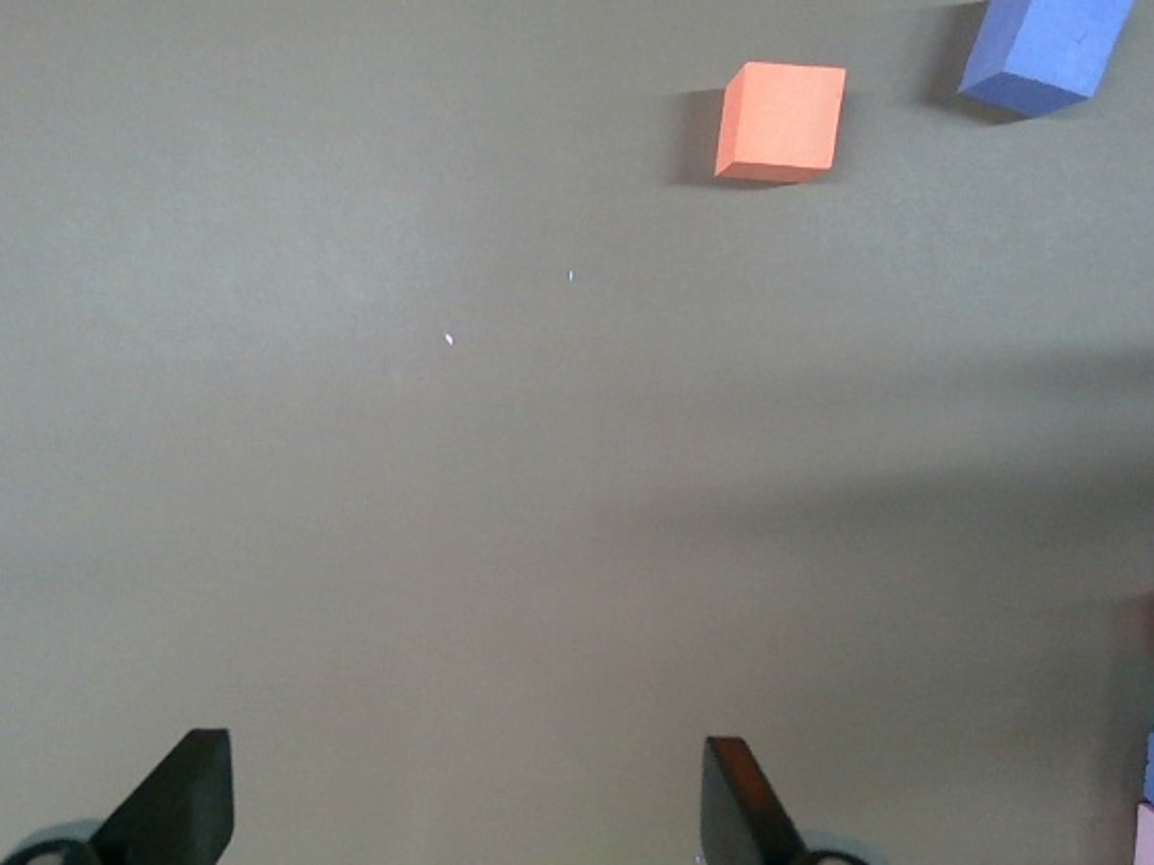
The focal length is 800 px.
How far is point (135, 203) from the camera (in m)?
0.578
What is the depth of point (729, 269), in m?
0.576
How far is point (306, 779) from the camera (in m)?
0.671
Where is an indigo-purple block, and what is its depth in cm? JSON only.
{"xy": [1045, 42], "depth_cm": 48.5}
